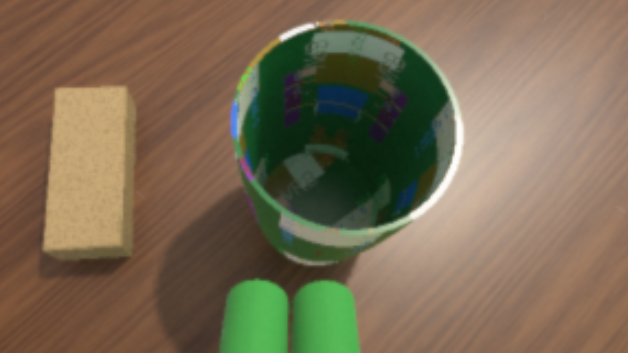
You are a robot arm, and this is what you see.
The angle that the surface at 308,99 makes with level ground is 85°.
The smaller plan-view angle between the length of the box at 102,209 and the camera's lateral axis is 86°.
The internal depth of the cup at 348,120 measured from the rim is 10 centimetres.
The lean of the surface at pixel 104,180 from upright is 90°.
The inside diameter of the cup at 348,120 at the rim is 7 centimetres.
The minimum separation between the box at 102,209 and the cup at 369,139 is 5 centimetres.
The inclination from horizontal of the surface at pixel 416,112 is 87°.
